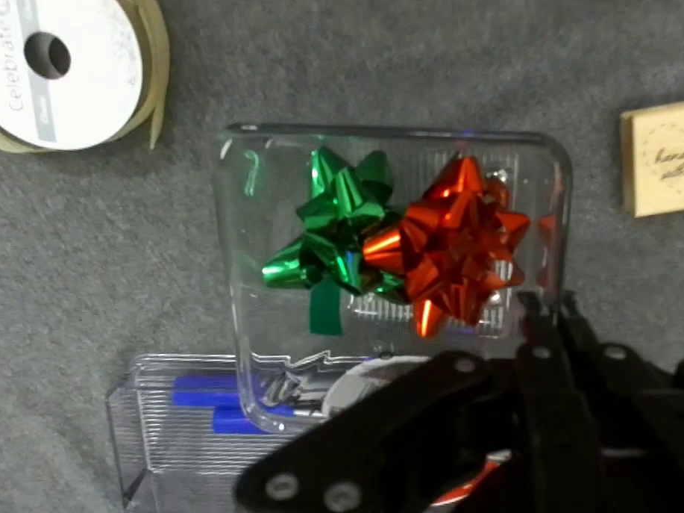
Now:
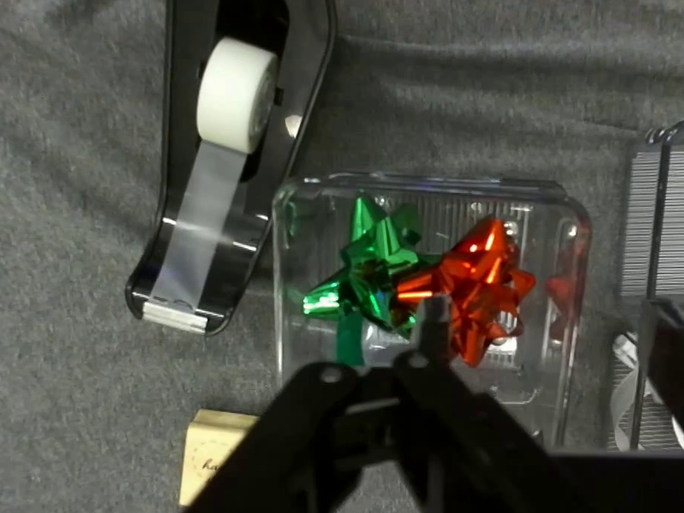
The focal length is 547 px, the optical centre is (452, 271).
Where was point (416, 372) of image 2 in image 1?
on the gripper
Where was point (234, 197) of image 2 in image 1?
out of view
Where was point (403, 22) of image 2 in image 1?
out of view
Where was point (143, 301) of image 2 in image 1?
out of view
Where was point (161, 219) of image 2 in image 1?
out of view
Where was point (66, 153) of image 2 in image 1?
out of view
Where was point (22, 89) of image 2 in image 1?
out of view
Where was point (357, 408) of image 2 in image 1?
on the gripper
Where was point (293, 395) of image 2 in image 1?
on the gripper
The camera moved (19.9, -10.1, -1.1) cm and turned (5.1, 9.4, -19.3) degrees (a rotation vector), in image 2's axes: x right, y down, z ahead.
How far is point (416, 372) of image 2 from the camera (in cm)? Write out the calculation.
In image 1: it moves with the camera, so can't triangulate
Depth by eye: about 11.8 cm
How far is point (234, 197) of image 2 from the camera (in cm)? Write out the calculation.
In image 1: out of view, so can't triangulate
Depth by eye: about 23.9 cm
